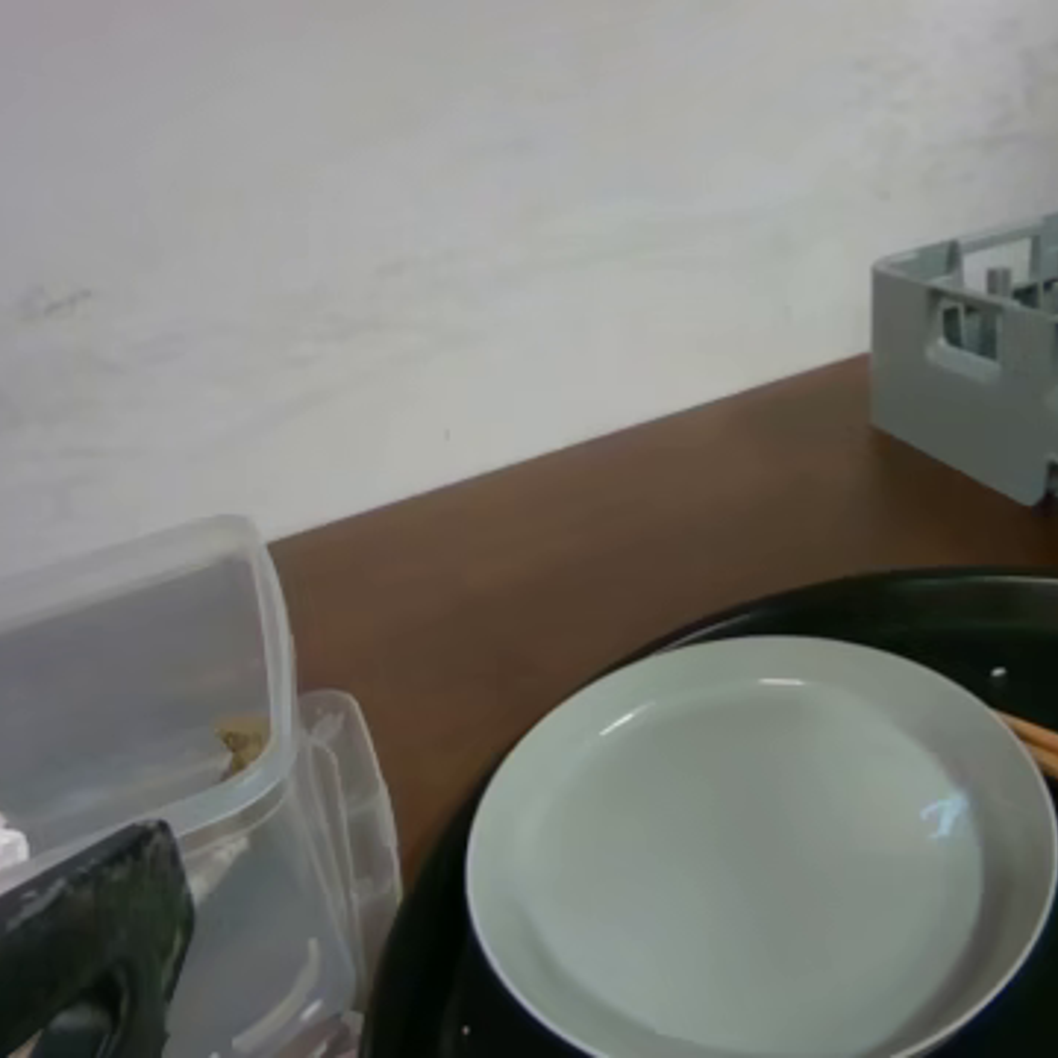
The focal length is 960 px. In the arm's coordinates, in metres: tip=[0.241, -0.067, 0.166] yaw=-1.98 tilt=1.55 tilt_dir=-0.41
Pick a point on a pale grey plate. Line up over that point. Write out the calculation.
Pale grey plate: at (759, 839)
Where the gripper would land: below the image
Gap right in the image ≈ 0.010 m
Gap up in the image ≈ 0.171 m
Image right, in the arm's axes = (cos(yaw), sin(yaw)) = (cos(-1.98), sin(-1.98)) = (-0.398, -0.917)
Image up, in the arm's axes = (-sin(yaw), cos(yaw)) = (0.917, -0.398)
Move = gap right * image right + gap up * image up = 0.010 * (-0.398, -0.917) + 0.171 * (0.917, -0.398) = (0.153, -0.077) m
New position = tip + move = (0.241, -0.067) + (0.153, -0.077) = (0.394, -0.144) m
Length of the move = sqrt(0.153^2 + (-0.077)^2) = 0.171 m
Lined up already (within 0.02 m)? 0.171 >= 0.02, so no
